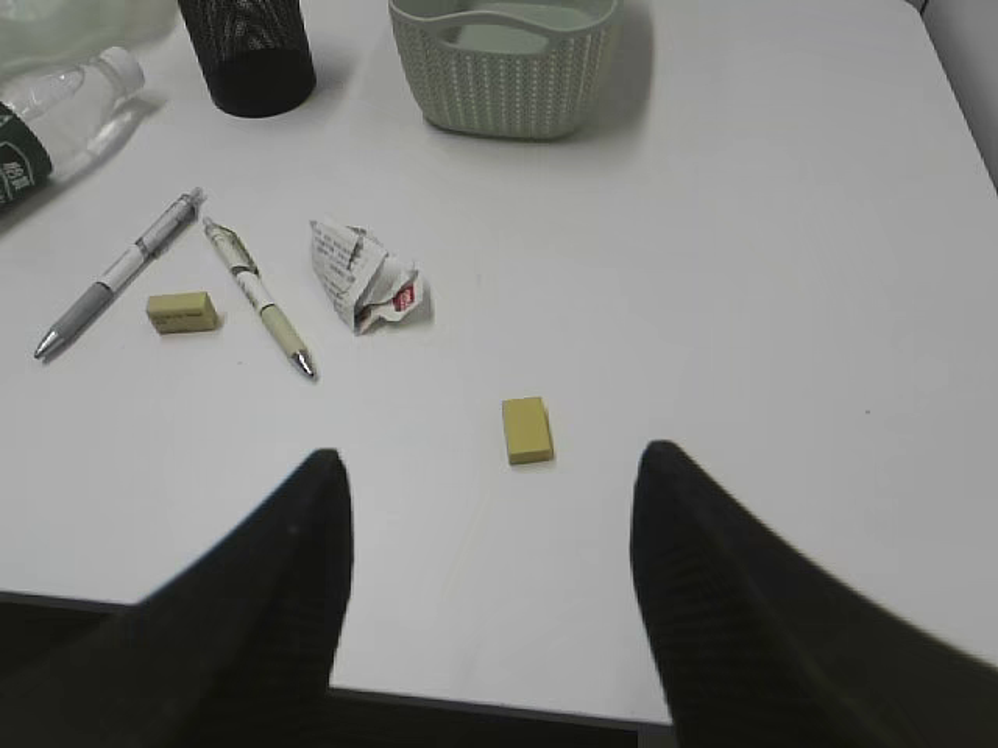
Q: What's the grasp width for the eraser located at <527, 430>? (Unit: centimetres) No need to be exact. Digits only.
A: 2
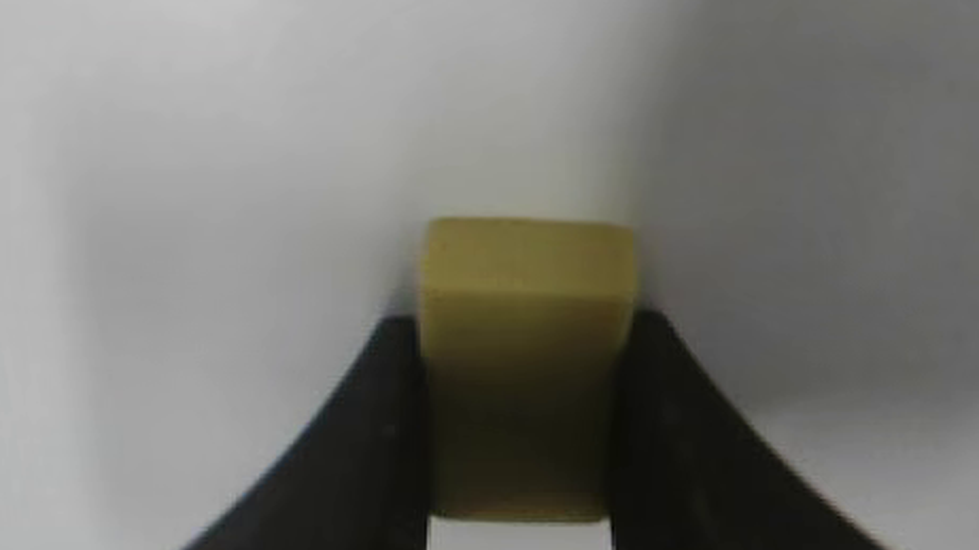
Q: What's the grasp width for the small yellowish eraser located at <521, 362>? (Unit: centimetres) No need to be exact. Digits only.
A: 2
